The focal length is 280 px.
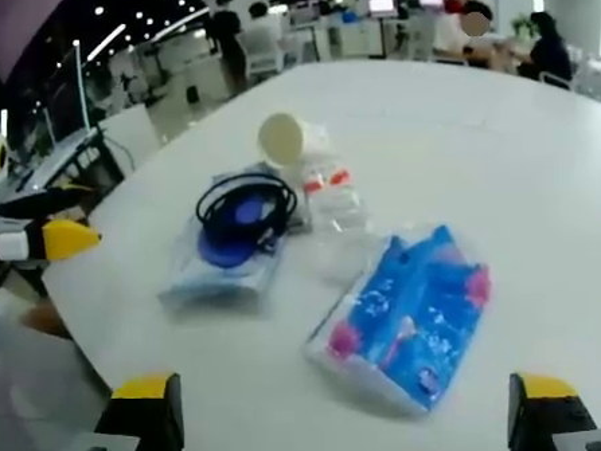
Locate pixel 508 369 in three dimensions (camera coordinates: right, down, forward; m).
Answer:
(0.143, 0.100, 0.140)

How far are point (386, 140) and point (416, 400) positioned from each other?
0.368 meters

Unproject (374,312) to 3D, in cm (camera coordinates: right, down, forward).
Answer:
(5.2, 6.2, 19.2)

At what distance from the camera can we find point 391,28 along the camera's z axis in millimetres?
2799

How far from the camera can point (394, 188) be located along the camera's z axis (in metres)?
0.317

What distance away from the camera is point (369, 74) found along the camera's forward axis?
764mm

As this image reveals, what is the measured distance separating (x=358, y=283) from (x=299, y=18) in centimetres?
362.4

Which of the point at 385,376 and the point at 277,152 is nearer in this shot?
the point at 385,376

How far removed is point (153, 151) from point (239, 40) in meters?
1.511

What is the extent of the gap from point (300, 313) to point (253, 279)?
4.8cm

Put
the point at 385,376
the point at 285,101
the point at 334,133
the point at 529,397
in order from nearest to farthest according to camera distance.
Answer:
the point at 529,397 → the point at 385,376 → the point at 334,133 → the point at 285,101

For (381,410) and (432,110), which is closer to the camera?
(381,410)

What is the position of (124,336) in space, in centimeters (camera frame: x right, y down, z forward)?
(-19.4, 11.0, 24.7)

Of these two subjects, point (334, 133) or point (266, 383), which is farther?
point (334, 133)

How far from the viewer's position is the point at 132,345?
236mm

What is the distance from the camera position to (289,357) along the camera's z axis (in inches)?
7.75

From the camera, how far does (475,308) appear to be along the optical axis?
0.177m

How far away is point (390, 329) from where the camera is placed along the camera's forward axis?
161mm

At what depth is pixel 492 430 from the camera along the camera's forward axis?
0.376ft

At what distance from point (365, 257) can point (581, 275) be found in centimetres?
22.1

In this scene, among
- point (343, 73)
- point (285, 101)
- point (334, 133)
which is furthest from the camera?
point (343, 73)

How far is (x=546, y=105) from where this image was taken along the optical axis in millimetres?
472

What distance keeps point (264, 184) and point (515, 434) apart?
0.340 m
